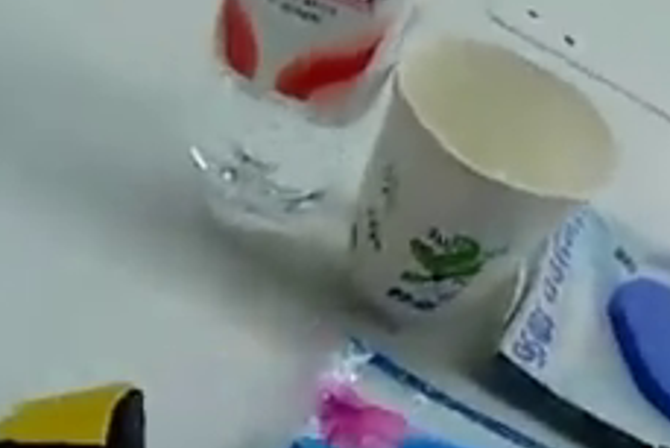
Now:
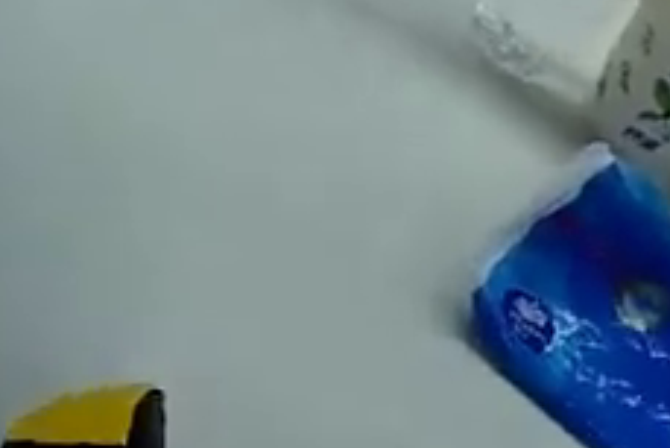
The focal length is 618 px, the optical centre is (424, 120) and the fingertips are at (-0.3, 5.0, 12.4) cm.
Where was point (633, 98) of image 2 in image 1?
[389, 255]
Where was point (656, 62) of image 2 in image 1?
[405, 220]
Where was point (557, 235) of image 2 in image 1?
out of view
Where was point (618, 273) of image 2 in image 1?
out of view
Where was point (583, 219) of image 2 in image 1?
out of view
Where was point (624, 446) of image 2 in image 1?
out of view
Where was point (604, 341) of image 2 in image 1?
out of view
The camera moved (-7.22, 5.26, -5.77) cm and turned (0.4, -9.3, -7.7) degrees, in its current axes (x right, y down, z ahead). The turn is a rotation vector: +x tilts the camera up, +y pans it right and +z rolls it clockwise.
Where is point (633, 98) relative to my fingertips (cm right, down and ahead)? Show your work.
Match in image 1: (389, 255)
Lens distortion: small
With the camera's turn undone = (389, 255) rotated by (-0.4, 9.3, 7.7) degrees = (471, 261)
Disparity in y = 261 - 98 = 163 px
Pixels from centre = 261 - 120 = 141 px
Depth = (focal length * move down - pixels from centre * move ahead) / disparity = (618 * 5.26 - 141 * (-5.77)) / 163 = (3250.68 - (-813.57)) / 163 = 4064.25 / 163 = 24.9 cm
Right of the camera ≈ 8.8 cm
Down from the camera ≈ -0.9 cm
Offset = (right, down, depth) - fingertips = (8.8, -0.9, 24.9) - (-0.3, 5.0, 12.4) = (9.1, -5.9, 12.5) cm
Is that point where the fingertips would close? no
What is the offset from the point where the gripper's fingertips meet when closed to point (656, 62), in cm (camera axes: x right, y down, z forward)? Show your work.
Match in image 1: (405, 220)
Lens distortion: small
With the camera's turn undone = (405, 220) rotated by (-0.4, 9.3, 7.7) degrees = (492, 228)
Disparity in y = 228 - 62 = 166 px
Pixels from centre = 228 - 120 = 108 px
Depth = (focal length * move down - pixels from centre * move ahead) / disparity = (618 * 5.26 - 108 * (-5.77)) / 166 = (3250.68 - (-623.16)) / 166 = 3873.84 / 166 = 23.3 cm
Right of the camera ≈ 9.3 cm
Down from the camera ≈ -2.3 cm
Offset = (right, down, depth) - fingertips = (9.3, -2.3, 23.3) - (-0.3, 5.0, 12.4) = (9.6, -7.3, 10.9) cm
Is that point where the fingertips would close? no
